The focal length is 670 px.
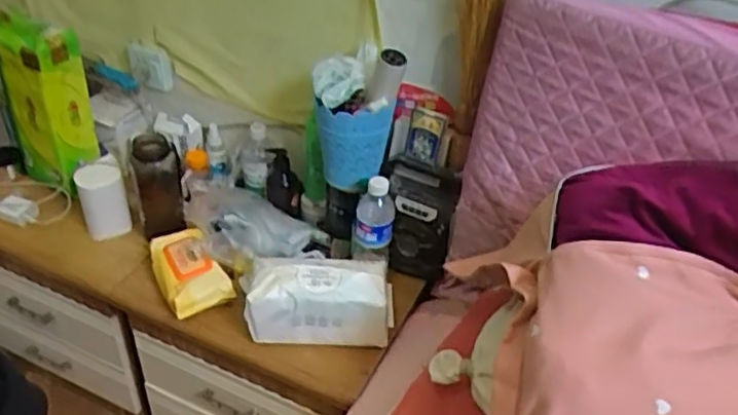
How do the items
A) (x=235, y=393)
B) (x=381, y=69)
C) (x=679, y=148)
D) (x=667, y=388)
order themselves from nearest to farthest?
(x=667, y=388)
(x=679, y=148)
(x=381, y=69)
(x=235, y=393)

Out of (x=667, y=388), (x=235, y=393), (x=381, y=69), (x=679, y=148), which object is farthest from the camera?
(x=235, y=393)

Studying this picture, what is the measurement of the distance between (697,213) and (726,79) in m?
0.218

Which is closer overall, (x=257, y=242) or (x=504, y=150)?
(x=504, y=150)

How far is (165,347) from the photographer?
3.841 feet

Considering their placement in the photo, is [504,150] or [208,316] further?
[208,316]

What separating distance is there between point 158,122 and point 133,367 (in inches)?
18.83

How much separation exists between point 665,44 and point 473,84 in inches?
11.05

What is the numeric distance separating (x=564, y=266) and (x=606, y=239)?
55 millimetres

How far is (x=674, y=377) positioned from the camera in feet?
2.029

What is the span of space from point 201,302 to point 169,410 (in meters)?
0.303

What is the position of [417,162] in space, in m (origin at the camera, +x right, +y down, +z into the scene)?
(0.081, -0.074, 1.100)

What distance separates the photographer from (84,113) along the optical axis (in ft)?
4.109

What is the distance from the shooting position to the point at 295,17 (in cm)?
118.4

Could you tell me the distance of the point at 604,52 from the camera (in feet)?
2.854

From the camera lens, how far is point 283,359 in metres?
1.035

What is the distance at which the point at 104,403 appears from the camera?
4.707ft

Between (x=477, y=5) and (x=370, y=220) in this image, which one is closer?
(x=477, y=5)

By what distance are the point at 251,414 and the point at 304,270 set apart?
0.301 metres

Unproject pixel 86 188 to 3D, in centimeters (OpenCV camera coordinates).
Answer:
(-50.9, -3.4, 120.0)

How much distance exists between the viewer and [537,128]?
945mm

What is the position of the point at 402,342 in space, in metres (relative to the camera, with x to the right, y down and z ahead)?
(0.054, 0.219, 1.078)

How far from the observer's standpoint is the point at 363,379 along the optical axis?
3.377 feet
